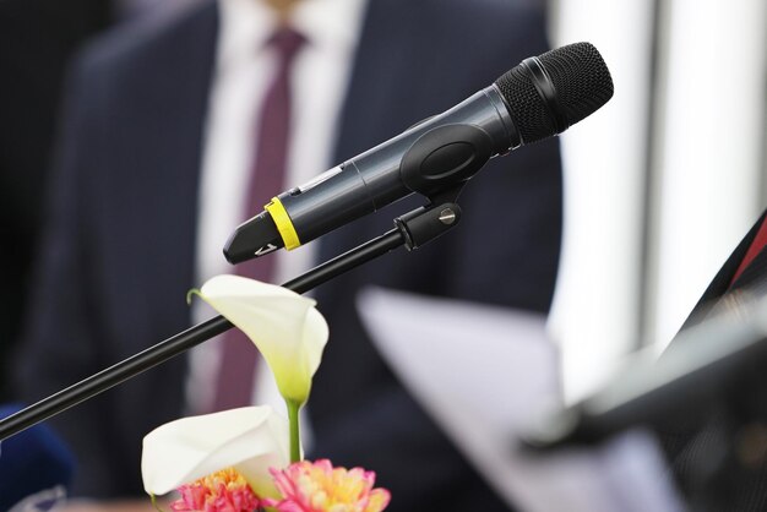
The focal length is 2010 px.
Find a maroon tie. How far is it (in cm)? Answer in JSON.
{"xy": [257, 196], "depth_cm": 215.4}
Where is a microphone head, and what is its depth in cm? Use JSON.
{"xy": [555, 90], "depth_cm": 125.4}
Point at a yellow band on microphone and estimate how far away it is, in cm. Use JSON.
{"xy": [283, 223], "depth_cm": 122.4}
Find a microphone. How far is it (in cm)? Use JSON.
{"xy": [434, 150], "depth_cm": 122.3}
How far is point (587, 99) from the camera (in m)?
1.263
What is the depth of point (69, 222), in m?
2.310
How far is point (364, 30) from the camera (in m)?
2.197
